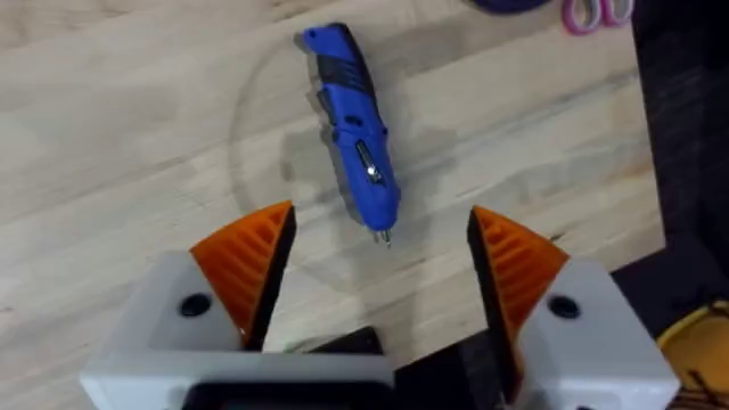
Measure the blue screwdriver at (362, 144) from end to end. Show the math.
Actual size: about 20.1 cm
Endpoints: (323, 26), (391, 228)
Apparent size = sqrt((391 - 323)^2 + (228 - 26)^2) = 213 px
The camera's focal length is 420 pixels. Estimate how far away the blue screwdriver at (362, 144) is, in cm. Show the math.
Depth = focal length * actual size / apparent size = 420 * 20.1 / 213 = 39.6 cm
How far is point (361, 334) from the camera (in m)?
0.470
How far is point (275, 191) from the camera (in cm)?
42.7
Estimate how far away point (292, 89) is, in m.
0.412
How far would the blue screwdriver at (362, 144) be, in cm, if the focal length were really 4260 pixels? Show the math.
Depth = focal length * actual size / apparent size = 4260 * 20.1 / 213 = 402.0 cm
